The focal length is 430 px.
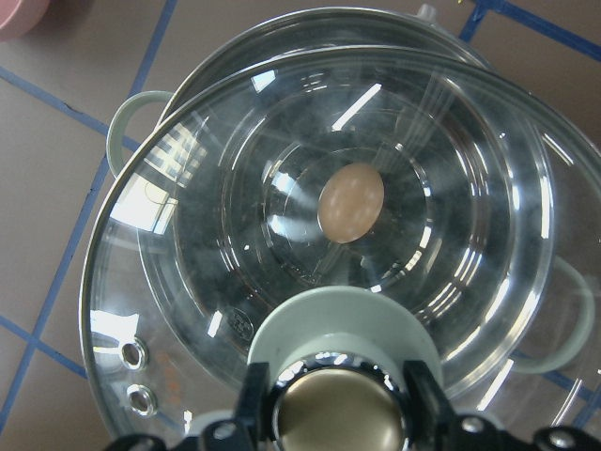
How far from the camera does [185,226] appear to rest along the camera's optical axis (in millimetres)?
228

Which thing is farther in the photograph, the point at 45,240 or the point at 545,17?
the point at 45,240

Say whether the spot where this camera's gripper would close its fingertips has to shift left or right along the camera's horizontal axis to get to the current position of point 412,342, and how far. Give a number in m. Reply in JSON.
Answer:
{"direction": "right", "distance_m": 0.026}

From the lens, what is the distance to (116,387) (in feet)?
0.656

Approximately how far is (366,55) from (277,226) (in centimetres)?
15.4

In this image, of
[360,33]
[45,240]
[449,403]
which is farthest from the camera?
[45,240]

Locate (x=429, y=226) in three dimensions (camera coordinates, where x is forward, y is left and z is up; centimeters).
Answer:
(28.7, -8.1, -0.3)

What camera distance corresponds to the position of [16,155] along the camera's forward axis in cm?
42.9

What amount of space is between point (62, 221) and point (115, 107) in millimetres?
126

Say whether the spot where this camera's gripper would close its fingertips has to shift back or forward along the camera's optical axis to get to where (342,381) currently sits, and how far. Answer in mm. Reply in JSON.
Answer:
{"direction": "back", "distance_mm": 32}

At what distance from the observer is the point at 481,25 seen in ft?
1.113

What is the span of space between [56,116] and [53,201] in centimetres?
8.2

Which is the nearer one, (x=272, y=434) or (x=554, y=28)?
(x=272, y=434)

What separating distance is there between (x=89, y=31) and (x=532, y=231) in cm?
40.4

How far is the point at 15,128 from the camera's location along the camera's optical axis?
0.425 metres

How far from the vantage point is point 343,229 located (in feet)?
1.016

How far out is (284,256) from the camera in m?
0.319

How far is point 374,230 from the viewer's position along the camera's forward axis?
304 mm

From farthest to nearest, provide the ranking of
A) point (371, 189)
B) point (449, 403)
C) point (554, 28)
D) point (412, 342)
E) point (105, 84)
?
point (105, 84) → point (554, 28) → point (371, 189) → point (412, 342) → point (449, 403)

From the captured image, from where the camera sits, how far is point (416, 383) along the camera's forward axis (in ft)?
0.454

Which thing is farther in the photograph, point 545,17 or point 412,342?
point 545,17

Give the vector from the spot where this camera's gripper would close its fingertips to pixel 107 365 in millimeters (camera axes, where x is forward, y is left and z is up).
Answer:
(40, 102, -6)

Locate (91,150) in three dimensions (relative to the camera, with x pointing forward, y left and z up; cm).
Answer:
(41.4, 20.5, 6.9)

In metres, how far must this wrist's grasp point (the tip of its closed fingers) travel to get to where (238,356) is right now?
0.105

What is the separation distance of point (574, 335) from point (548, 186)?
3.80 inches

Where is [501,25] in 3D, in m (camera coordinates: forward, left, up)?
(0.337, -0.152, 0.153)

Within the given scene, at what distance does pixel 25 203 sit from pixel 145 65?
0.188m
